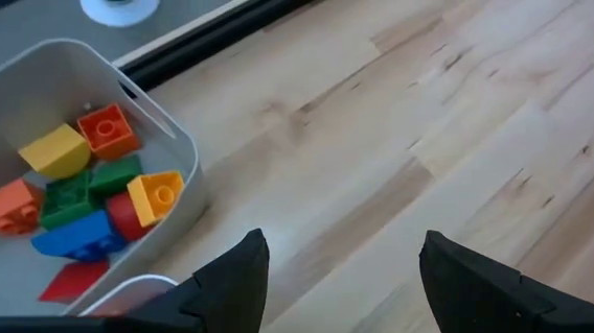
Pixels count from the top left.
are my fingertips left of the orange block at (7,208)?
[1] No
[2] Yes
[1] No

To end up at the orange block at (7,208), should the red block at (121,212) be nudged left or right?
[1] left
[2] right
[1] left

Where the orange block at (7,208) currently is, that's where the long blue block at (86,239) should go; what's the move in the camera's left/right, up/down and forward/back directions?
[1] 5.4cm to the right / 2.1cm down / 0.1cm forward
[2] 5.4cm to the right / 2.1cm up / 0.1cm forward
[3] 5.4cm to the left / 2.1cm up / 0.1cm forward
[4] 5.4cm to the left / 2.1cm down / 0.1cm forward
[3] 5.4cm to the left / 2.1cm up / 0.1cm forward

